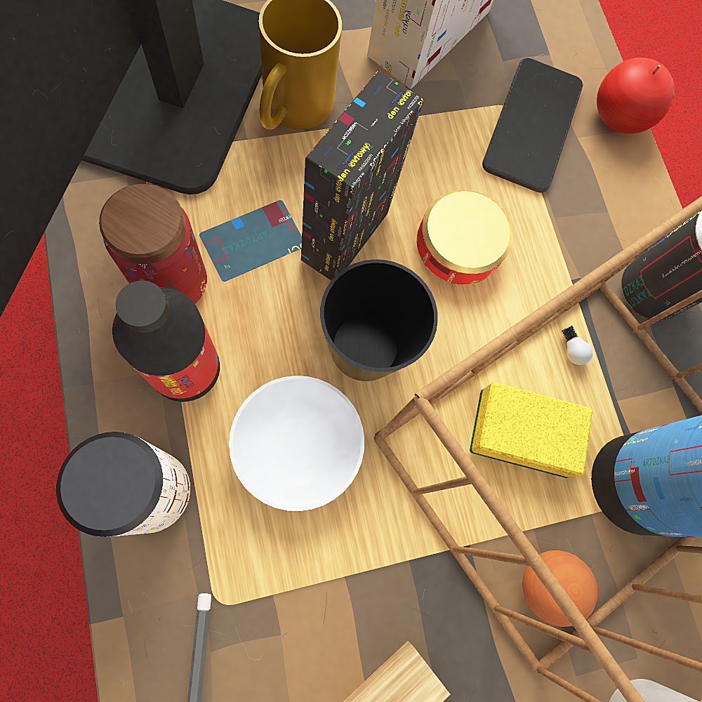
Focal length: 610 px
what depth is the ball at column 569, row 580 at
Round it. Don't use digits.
Forty-six centimetres.
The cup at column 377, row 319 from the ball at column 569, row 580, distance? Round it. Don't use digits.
Twenty-seven centimetres.
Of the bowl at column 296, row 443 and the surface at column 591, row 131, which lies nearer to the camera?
The bowl at column 296, row 443.
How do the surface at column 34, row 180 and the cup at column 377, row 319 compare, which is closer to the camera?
The surface at column 34, row 180.
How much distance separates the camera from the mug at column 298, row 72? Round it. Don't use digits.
Fifty-three centimetres.
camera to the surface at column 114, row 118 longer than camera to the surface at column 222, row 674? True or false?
True.
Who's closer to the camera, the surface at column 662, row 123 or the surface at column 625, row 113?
The surface at column 625, row 113.
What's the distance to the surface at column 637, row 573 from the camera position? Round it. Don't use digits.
Fifty-two centimetres.
